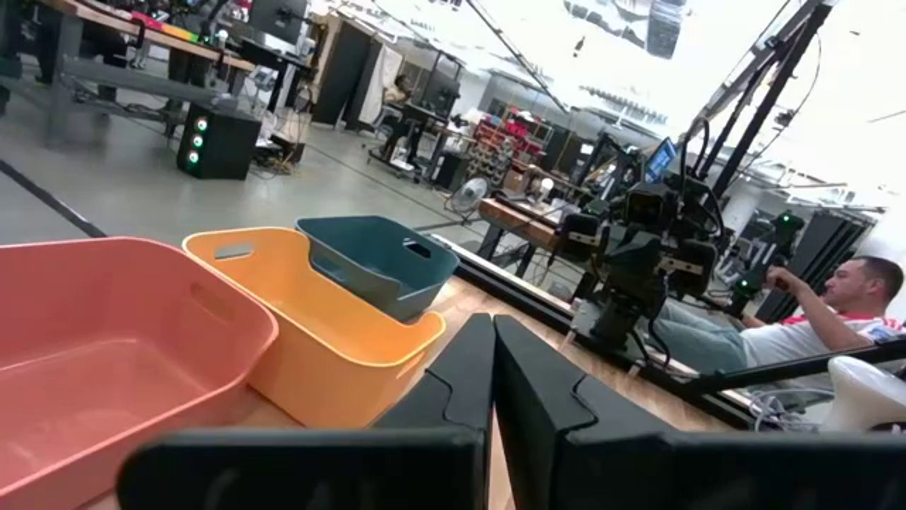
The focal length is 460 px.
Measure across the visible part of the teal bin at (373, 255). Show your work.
Actual size ≈ 17.2 cm
Edges: (307, 218), (437, 293)
Apparent size = √((437 − 307)² + (293 − 218)²) = 150 px
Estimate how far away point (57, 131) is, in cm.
271.9
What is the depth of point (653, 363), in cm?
72.5
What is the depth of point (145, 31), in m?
2.57
